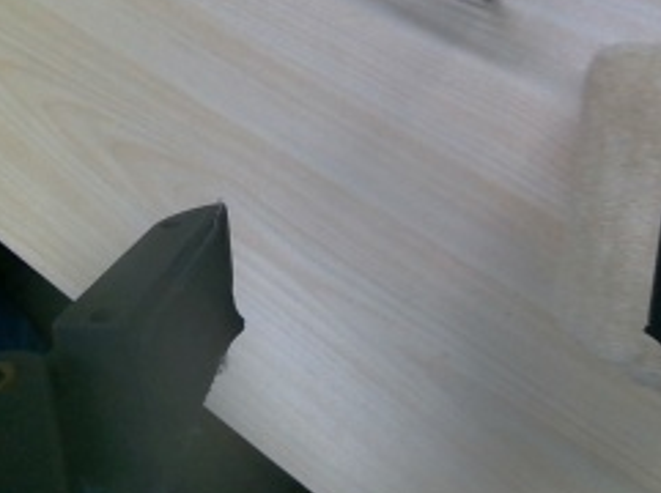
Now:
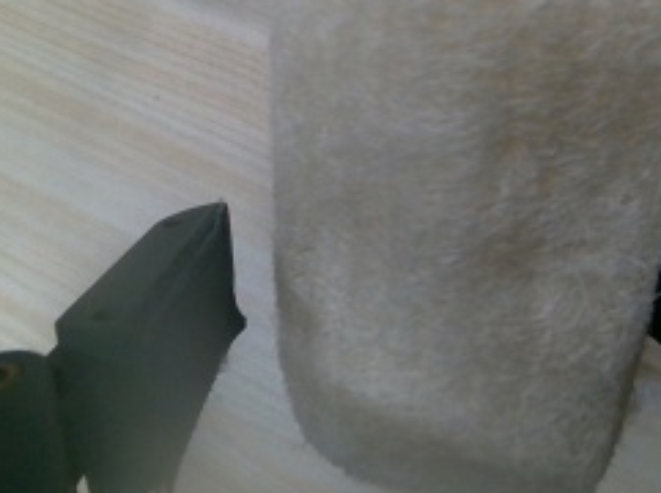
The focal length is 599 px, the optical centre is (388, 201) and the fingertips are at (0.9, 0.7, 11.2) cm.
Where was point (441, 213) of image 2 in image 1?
out of view
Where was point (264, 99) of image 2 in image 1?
[527, 131]
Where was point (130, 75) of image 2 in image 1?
[421, 103]
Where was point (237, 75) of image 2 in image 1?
[507, 111]
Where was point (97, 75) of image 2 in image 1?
[396, 101]
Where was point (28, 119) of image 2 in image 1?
[334, 126]
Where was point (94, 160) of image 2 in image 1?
[380, 161]
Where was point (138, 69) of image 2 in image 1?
[429, 100]
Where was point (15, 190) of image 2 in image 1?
[311, 177]
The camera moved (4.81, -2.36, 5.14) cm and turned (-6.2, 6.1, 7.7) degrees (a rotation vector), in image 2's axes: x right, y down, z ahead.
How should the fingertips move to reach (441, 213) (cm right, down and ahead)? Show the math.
Match in image 1: out of view, so can't triangulate
Estimated depth ≈ 8.1 cm
Right of the camera = (x − centre x) × depth ÷ focal length = (441 − 388) × 8.1 ÷ 599 = 0.7 cm
Down from the camera = (y − centre y) × depth ÷ focal length = (213 − 201) × 8.1 ÷ 599 = 0.2 cm
Offset = (right, down, depth) − fingertips = (0.7, 0.2, 8.1) − (0.9, 0.7, 11.2) = (-0.2, -0.5, -3.1) cm
If I closed now, would that point be between the fingertips? maybe
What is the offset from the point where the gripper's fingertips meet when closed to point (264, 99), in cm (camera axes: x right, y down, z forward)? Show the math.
Match in image 1: (527, 131)
Lens distortion: small
With the camera's turn undone = (527, 131) rotated by (6.2, -6.1, -7.7) degrees = (448, 52)
Shift in x = 448 − 264 = 184 px
Pixels from centre = 448 − 388 = 60 px
Depth = (focal length × move right − pixels from centre × move ahead) ÷ shift = (599 × 4.81 − 60 × 5.14) ÷ 184 = (2881.19 − 308.4) ÷ 184 = 2572.79 ÷ 184 = 14.0 cm
Right of the camera = (x − centre x) × depth ÷ focal length = (264 − 388) × 14.0 ÷ 599 = -2.9 cm
Down from the camera = (y − centre y) × depth ÷ focal length = (99 − 201) × 14.0 ÷ 599 = -2.4 cm
Offset = (right, down, depth) − fingertips = (-2.9, -2.4, 14.0) − (0.9, 0.7, 11.2) = (-3.8, -3.1, 2.8) cm
If I closed now, would that point be between the fingertips? no
